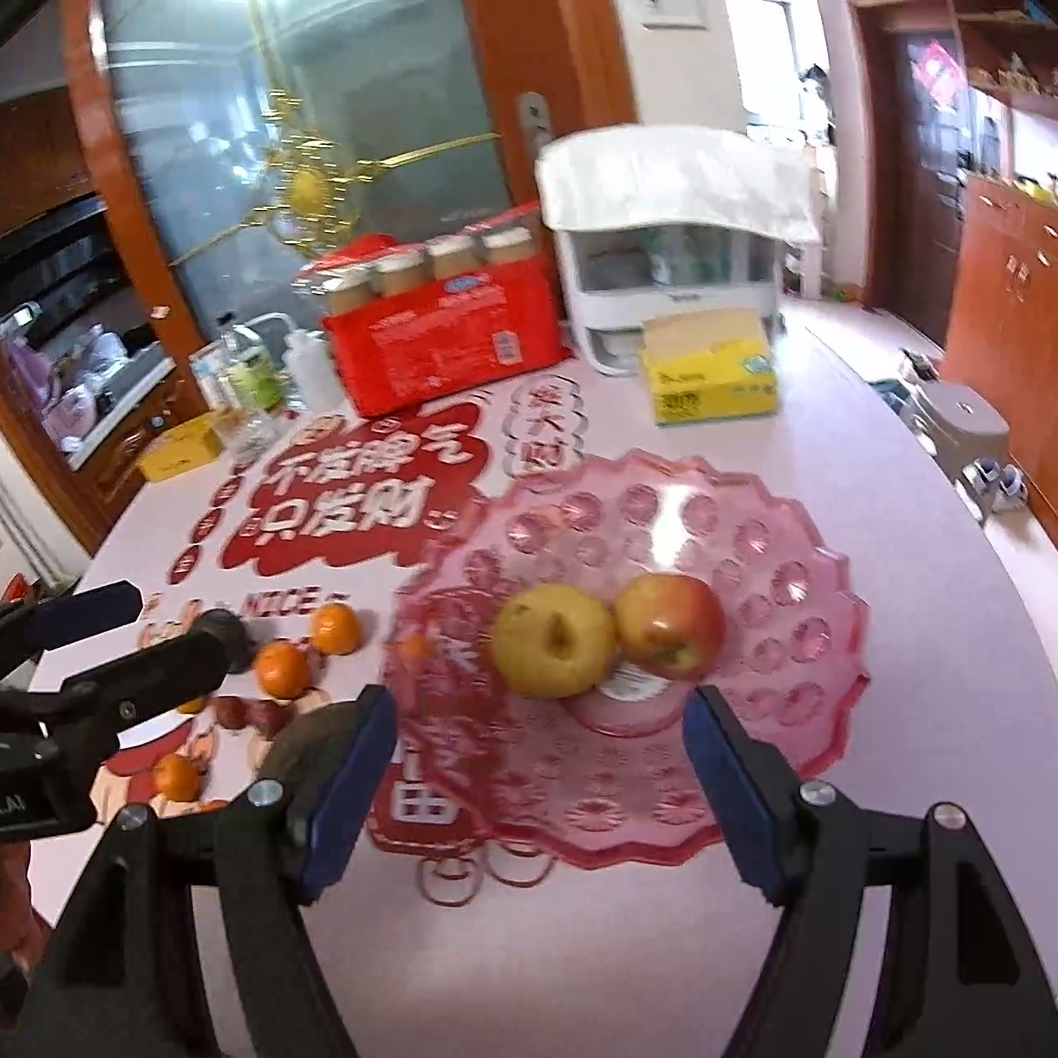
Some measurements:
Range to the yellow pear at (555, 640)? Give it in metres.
0.277
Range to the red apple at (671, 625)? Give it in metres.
0.265
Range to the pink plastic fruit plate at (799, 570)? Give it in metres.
0.279
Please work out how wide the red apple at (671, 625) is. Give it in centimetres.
6.2
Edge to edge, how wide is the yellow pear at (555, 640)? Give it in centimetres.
7.4
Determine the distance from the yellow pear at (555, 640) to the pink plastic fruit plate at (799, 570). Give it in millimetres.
157
